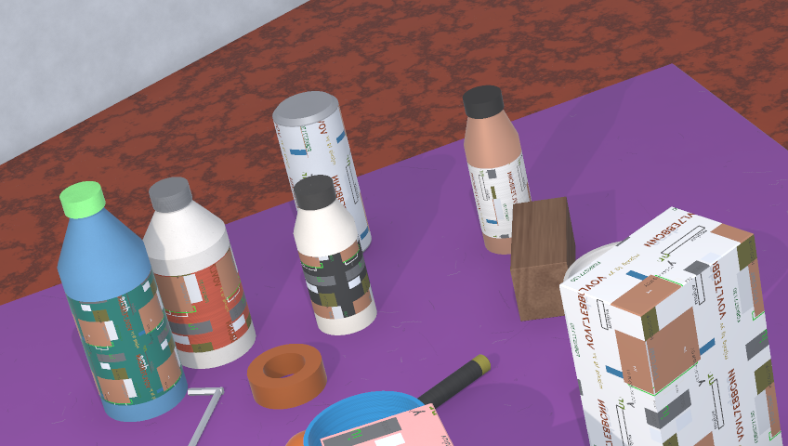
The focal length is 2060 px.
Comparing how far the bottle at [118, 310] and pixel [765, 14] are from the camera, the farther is pixel [765, 14].
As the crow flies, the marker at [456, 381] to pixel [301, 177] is 0.25 m.
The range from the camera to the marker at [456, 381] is 1.46 m.
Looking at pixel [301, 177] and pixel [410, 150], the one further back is pixel [410, 150].
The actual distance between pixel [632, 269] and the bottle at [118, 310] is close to 0.41 m.
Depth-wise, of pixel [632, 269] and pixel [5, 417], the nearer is pixel [632, 269].
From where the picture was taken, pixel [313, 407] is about 1.49 m away.
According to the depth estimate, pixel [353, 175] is 1.64 m from the camera.
